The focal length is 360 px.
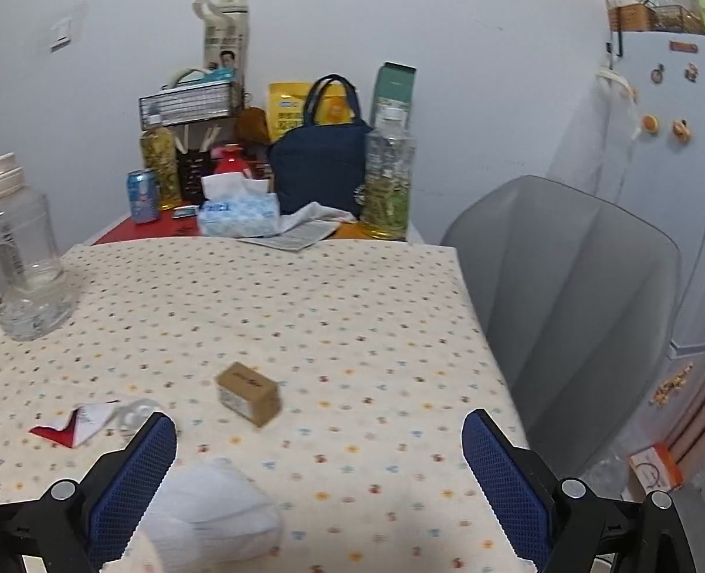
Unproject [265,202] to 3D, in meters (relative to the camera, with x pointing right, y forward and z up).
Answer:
(-0.146, 0.592, 0.144)

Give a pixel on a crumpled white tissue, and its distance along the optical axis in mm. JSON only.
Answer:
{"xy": [212, 516], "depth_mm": 155}

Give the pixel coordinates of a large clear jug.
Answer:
(19, 255)

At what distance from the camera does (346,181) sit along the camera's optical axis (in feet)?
2.20

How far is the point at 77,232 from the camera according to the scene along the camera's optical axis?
998 mm

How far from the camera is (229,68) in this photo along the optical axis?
763 millimetres

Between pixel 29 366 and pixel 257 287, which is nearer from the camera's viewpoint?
pixel 29 366

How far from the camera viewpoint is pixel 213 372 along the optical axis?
312 millimetres

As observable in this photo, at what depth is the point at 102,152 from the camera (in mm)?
885

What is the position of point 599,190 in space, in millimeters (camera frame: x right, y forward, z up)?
(822, 961, 329)

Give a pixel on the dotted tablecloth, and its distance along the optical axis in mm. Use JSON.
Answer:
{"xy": [347, 320], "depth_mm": 406}

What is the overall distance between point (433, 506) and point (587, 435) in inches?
14.66

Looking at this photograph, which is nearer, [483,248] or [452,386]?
[452,386]

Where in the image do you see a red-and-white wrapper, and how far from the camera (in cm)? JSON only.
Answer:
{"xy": [74, 425], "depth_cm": 22.0}

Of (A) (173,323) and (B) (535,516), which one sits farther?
(A) (173,323)

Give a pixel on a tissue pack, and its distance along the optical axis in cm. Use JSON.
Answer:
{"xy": [239, 211], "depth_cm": 57.9}

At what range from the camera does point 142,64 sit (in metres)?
0.78

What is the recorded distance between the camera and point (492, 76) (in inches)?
34.36

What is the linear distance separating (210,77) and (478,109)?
73.8 cm

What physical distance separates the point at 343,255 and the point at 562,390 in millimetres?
436

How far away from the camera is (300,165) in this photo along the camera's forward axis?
0.66 m

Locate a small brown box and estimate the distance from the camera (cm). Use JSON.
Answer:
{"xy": [248, 394], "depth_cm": 25.3}

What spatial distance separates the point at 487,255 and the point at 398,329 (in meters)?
0.35
